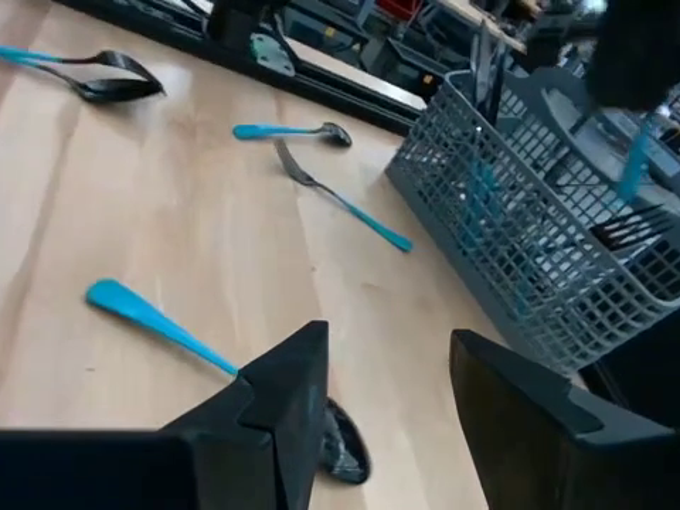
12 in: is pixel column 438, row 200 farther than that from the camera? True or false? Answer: True.
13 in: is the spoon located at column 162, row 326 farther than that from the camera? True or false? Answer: False.
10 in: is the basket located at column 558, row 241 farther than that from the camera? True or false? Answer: True.
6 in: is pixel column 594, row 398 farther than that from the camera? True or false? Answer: False.
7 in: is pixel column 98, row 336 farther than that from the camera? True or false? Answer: True.
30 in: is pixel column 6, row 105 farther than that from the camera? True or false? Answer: False.
